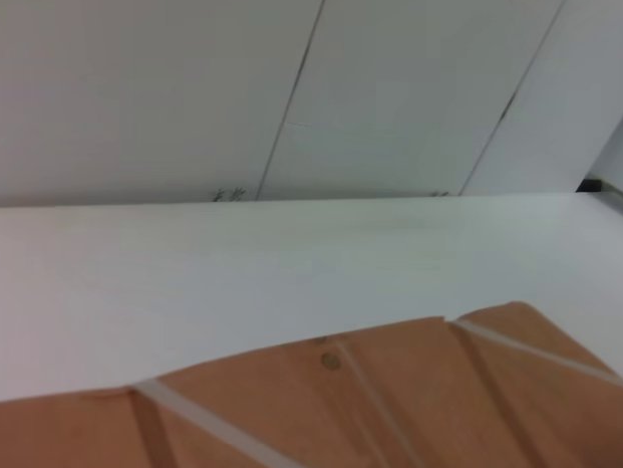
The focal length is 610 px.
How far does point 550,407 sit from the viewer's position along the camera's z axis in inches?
19.90

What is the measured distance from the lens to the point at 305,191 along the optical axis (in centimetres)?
76.6

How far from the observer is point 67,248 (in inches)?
21.17

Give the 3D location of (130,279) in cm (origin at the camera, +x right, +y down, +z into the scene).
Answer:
(-15.5, 3.9, 52.4)

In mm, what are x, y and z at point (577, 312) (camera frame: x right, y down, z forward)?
(307, 91, 717)

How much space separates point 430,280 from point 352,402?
0.266 m

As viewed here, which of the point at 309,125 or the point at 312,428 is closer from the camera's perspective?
the point at 312,428

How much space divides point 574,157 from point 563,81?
0.633 feet

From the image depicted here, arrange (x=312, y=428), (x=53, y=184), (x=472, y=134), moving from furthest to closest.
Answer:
(x=472, y=134) > (x=53, y=184) > (x=312, y=428)

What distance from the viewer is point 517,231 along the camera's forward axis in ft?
2.912

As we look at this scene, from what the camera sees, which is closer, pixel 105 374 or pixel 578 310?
pixel 105 374

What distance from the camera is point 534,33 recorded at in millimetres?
794

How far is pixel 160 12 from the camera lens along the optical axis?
0.538 m

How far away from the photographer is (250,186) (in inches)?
28.14

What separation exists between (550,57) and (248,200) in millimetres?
459

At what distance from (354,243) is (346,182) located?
0.117 m

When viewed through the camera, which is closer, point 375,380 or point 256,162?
point 375,380

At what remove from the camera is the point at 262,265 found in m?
0.605

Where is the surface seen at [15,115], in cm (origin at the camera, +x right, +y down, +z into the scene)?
(-25.5, -10.2, 52.9)

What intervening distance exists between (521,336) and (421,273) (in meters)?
0.136

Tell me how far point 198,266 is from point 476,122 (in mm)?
470

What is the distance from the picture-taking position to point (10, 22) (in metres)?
0.483

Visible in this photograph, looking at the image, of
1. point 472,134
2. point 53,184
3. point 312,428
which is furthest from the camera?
point 472,134
